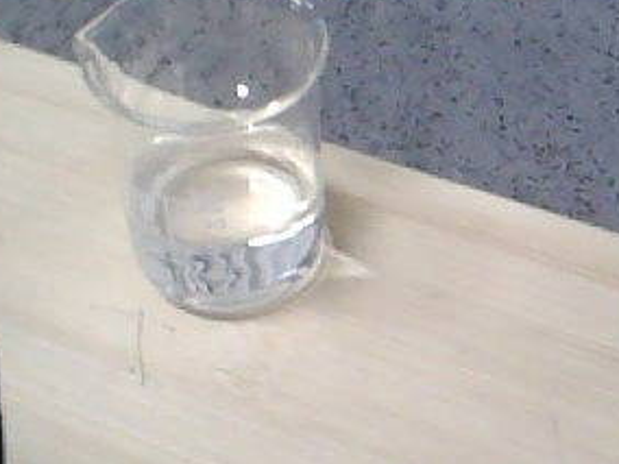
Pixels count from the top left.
<question>dist the point at (68, 351) to the point at (338, 454)? Use centimetres.</question>
<answer>about 6.4 centimeters</answer>
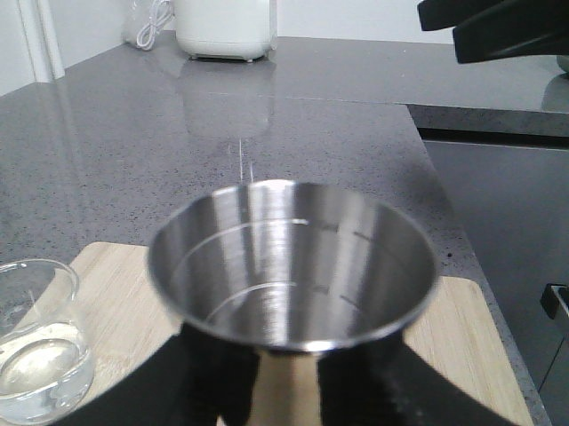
<question>dist the point at (385, 37) to the point at (296, 179)? Use centimetres.</question>
<answer>about 90.5 centimeters</answer>
